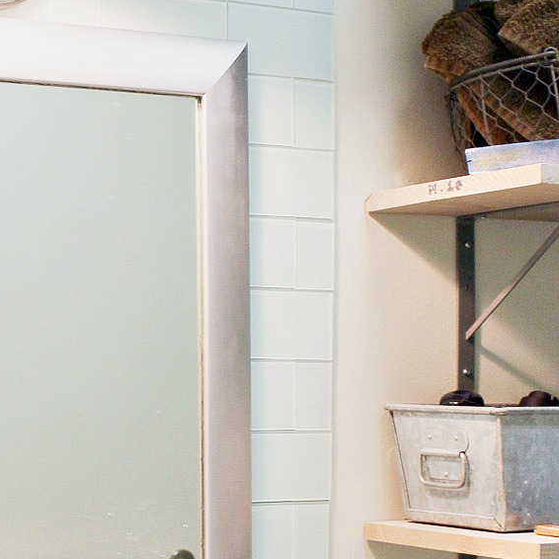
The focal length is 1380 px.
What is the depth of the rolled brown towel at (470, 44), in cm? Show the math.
Opposite edges: (424, 61), (497, 25)
True size ≈ 9.5 cm
Size in pixels = √((497 − 424)² + (61 − 25)²) = 81 px
Depth = focal length × true size ÷ size in pixels = 1380 × 9.5 ÷ 81 = 161.9 cm
